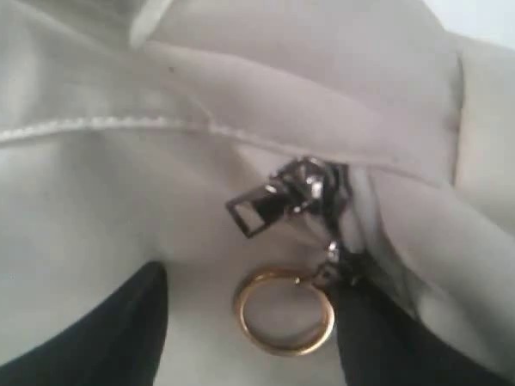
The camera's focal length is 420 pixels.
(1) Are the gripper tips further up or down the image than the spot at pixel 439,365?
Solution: Up.
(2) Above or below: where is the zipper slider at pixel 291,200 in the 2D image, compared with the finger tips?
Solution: Above.
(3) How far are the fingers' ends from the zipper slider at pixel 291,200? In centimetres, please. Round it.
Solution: About 4 centimetres.
